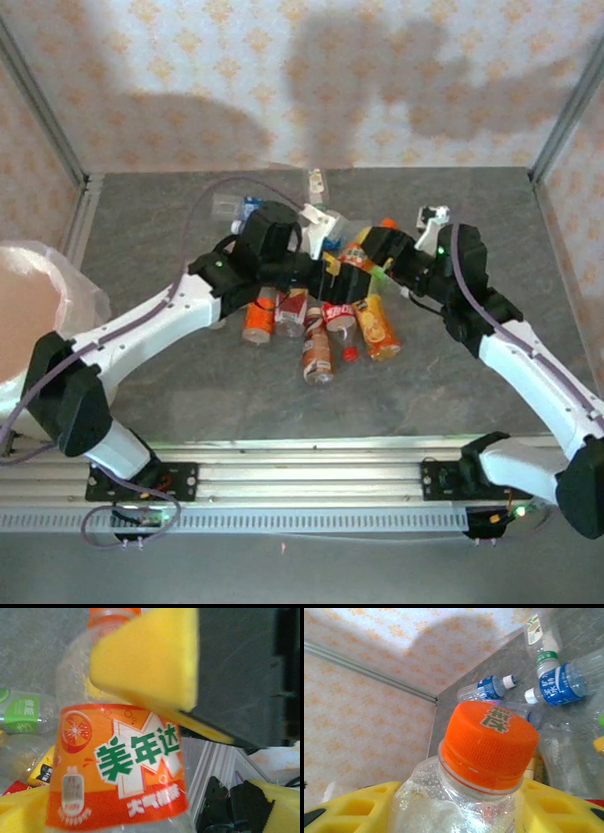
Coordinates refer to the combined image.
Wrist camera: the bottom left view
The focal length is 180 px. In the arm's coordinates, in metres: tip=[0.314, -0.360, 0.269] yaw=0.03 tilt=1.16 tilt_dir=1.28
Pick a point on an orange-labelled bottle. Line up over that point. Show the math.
Orange-labelled bottle: pixel (117, 763)
Going straight down, the gripper lands at: (150, 789)
Gap right in the image ≈ -0.031 m
Gap up in the image ≈ -0.001 m
Image right, in the arm's axes = (cos(yaw), sin(yaw)) = (cos(0.03), sin(0.03)) = (1.000, 0.030)
Image up, in the arm's axes = (-sin(yaw), cos(yaw)) = (-0.030, 1.000)
Move = gap right * image right + gap up * image up = -0.031 * (1.000, 0.030) + (-0.001) * (-0.030, 1.000) = (-0.031, -0.002) m
New position = tip + move = (0.314, -0.360) + (-0.031, -0.002) = (0.283, -0.362) m
Distance to move = sqrt((-0.031)^2 + (-0.002)^2) = 0.031 m
Already lined up (within 0.02 m)? 0.031 >= 0.02, so no
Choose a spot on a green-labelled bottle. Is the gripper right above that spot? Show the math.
Green-labelled bottle: pixel (21, 711)
Going straight down, the gripper lands at: (150, 789)
Gap right in the image ≈ -0.090 m
Gap up in the image ≈ 0.137 m
Image right, in the arm's axes = (cos(yaw), sin(yaw)) = (cos(0.03), sin(0.03)) = (1.000, 0.030)
Image up, in the arm's axes = (-sin(yaw), cos(yaw)) = (-0.030, 1.000)
Move = gap right * image right + gap up * image up = -0.090 * (1.000, 0.030) + 0.137 * (-0.030, 1.000) = (-0.094, 0.134) m
New position = tip + move = (0.314, -0.360) + (-0.094, 0.134) = (0.220, -0.226) m
Distance to move = sqrt((-0.094)^2 + 0.134^2) = 0.164 m
Lined up (within 0.02 m)? 0.164 >= 0.02, so no
